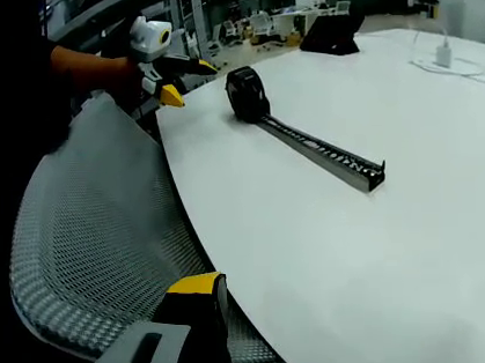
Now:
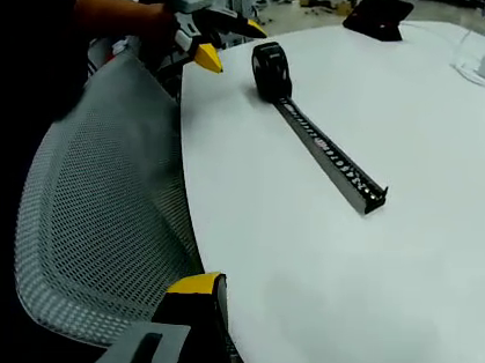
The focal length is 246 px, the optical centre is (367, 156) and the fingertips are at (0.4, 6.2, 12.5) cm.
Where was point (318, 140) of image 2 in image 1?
[307, 142]
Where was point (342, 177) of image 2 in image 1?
[338, 166]
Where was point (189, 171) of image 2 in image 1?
[186, 195]
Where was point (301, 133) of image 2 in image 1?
[289, 141]
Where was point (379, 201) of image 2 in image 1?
[379, 176]
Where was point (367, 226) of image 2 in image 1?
[372, 202]
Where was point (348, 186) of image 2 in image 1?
[346, 172]
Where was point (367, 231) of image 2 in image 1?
[372, 208]
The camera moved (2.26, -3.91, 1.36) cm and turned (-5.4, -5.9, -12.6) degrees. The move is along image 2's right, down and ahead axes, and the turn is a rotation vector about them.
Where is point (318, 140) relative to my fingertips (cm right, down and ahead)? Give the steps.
Match in image 1: (307, 142)
Lens distortion: small
Corrected for the turn = (307, 142) rotated by (5.4, 5.9, 12.6) degrees = (340, 109)
Disparity in y = 109 - 140 = -31 px
Pixels from centre = 109 - 156 = -47 px
Depth = (focal length * move down - pixels from centre * move ahead) / disparity = (246 * (-3.91) - (-47) * 1.36) / (-31) = (-961.86 - (-63.92)) / (-31) = -897.94 / (-31) = 29.0 cm
Right of the camera = (x - centre x) * depth / focal length = (318 - 367) * 29.0 / 246 = -5.8 cm
Down from the camera = (y - centre y) * depth / focal length = (140 - 156) * 29.0 / 246 = -1.9 cm
Offset = (right, down, depth) - fingertips = (-5.8, -1.9, 29.0) - (0.4, 6.2, 12.5) = (-6.2, -8.1, 16.5) cm
Between the fingers? no
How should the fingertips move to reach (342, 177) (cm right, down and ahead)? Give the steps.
Match in image 1: (338, 166)
Lens distortion: small
Corrected for the turn = (338, 166) rotated by (5.4, 5.9, 12.6) degrees = (364, 139)
Disparity in y = 139 - 177 = -38 px
Pixels from centre = 139 - 156 = -17 px
Depth = (focal length * move down - pixels from centre * move ahead) / disparity = (246 * (-3.91) - (-17) * 1.36) / (-38) = (-961.86 - (-23.12)) / (-38) = -938.74 / (-38) = 24.7 cm
Right of the camera = (x - centre x) * depth / focal length = (342 - 367) * 24.7 / 246 = -2.5 cm
Down from the camera = (y - centre y) * depth / focal length = (177 - 156) * 24.7 / 246 = 2.1 cm
Offset = (right, down, depth) - fingertips = (-2.5, 2.1, 24.7) - (0.4, 6.2, 12.5) = (-2.9, -4.1, 12.2) cm
Between the fingers? no
